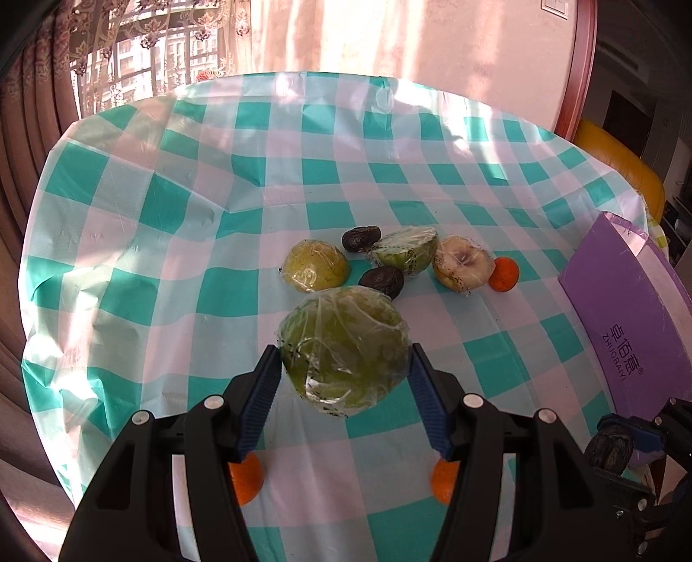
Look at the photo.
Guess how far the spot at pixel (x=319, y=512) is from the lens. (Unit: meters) 0.120
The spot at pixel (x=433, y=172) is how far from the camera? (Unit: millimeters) 424
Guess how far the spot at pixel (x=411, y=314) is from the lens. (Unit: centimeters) 23.0
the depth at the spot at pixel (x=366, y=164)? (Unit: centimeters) 41.5
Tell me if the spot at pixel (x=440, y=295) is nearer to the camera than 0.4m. yes
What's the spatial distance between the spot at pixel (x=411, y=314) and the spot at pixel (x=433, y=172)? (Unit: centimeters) 31.2
